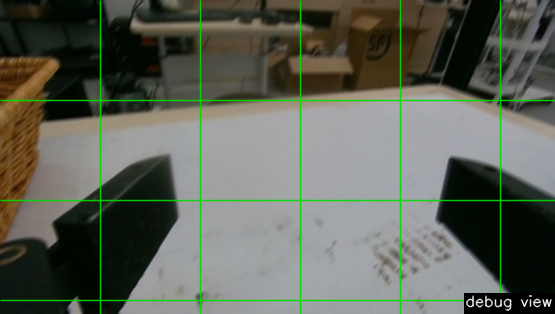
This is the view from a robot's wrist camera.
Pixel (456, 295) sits 17.8 cm from the camera.
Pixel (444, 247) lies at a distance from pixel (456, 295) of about 4.0 cm.
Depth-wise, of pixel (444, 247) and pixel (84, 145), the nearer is pixel (444, 247).
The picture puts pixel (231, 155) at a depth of 30.2 cm.
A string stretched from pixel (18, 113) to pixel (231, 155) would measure 17.0 cm.
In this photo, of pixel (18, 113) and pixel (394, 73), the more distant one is pixel (394, 73).
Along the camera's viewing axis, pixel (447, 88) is 62.9 cm out.
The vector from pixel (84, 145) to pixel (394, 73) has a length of 266.2 cm.
